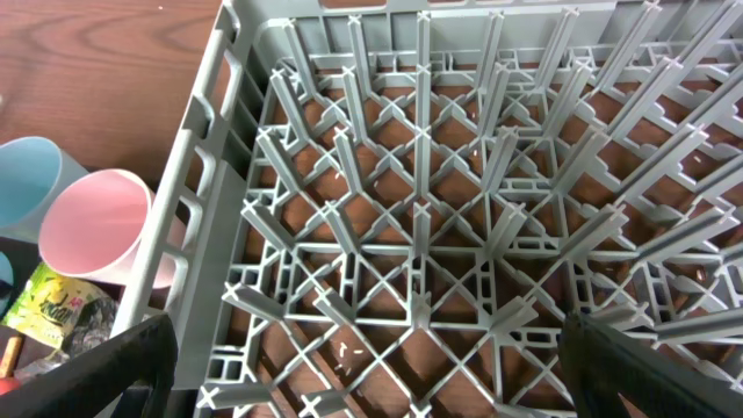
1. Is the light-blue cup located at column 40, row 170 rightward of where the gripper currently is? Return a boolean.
False
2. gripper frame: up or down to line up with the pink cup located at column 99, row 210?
down
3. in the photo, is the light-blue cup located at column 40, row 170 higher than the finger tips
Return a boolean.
True
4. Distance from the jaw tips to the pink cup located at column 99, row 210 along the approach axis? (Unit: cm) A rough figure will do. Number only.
16
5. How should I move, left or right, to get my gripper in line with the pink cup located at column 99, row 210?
left
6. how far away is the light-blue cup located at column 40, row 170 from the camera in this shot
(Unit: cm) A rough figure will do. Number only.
30
